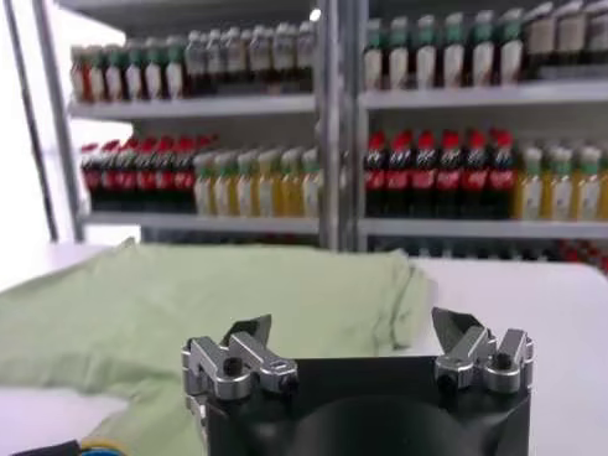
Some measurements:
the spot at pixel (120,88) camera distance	55.2 inches
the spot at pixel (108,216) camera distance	57.2 inches
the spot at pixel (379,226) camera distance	45.9 inches
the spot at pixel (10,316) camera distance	20.3 inches
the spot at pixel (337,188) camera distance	43.5 inches
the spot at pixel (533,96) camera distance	38.7 inches
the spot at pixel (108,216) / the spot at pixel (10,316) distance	39.3 inches
